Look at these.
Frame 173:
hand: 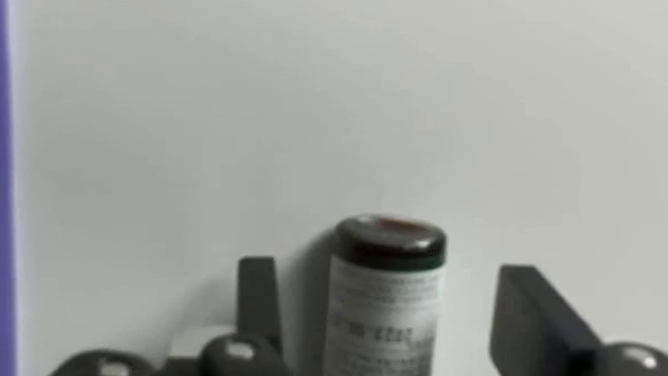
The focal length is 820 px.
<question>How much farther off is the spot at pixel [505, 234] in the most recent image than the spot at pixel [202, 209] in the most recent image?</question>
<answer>Roughly 33 mm.</answer>
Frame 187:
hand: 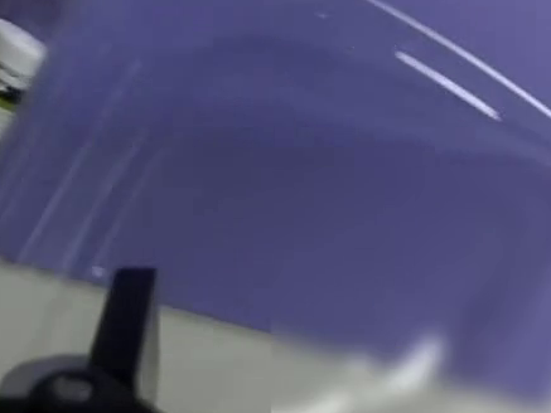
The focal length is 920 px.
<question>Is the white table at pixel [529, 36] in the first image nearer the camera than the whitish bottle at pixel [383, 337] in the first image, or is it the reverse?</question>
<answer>The whitish bottle sits closer.</answer>
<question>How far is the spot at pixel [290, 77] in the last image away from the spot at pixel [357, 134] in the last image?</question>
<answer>29 mm or so.</answer>
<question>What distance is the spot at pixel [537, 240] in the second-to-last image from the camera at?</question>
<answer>212 mm, roughly.</answer>
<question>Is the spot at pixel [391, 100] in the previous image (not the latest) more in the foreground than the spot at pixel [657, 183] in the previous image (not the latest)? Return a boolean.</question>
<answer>true</answer>
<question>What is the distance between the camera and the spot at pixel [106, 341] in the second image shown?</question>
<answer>The spot at pixel [106, 341] in the second image shown sits about 130 mm away.</answer>
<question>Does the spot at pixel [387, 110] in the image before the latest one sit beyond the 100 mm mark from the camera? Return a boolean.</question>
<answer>true</answer>
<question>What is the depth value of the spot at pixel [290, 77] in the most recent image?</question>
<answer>About 307 mm from the camera.</answer>
